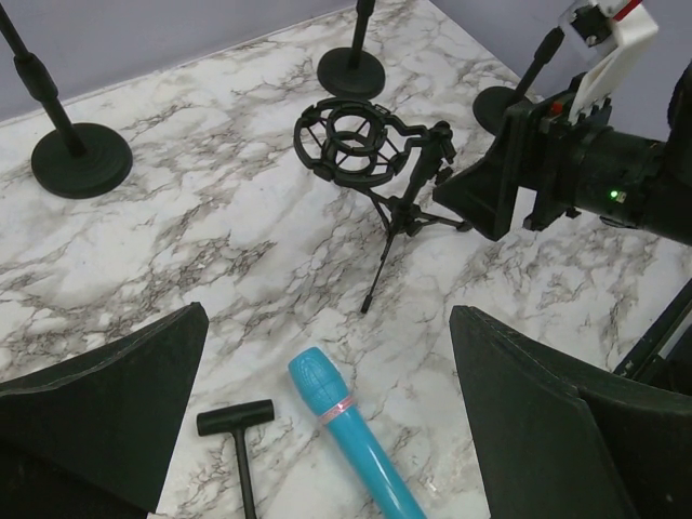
camera depth of pixel (477,125) (centimetres)	67.6
depth margin pixel (140,249) over pixel (517,105) (centimetres)	21.0
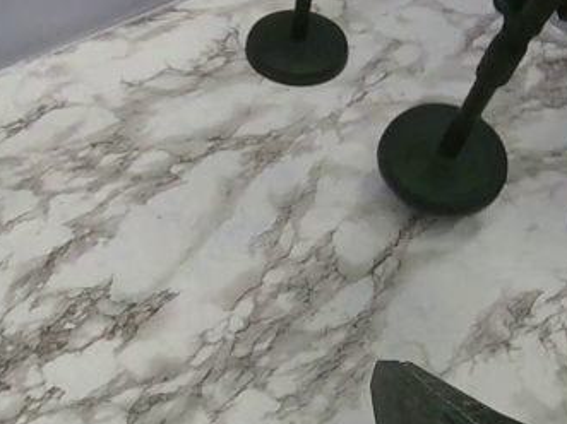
camera depth of pixel (31,45) (centimetres)	70.9
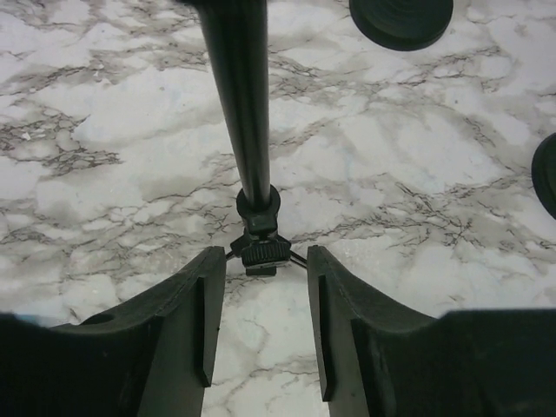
camera depth of pixel (303,337) (centimetres)	28.6
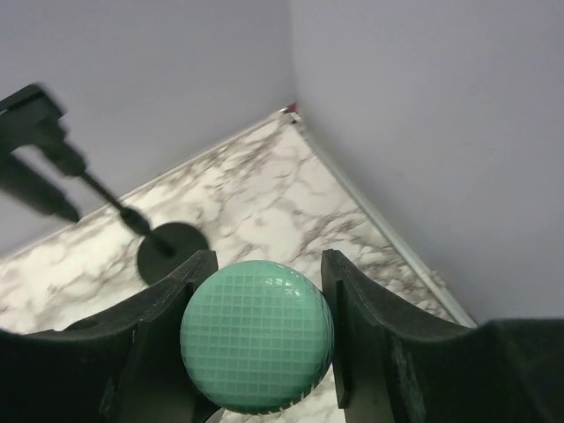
camera depth of pixel (323,262) (centimetres)	13.8
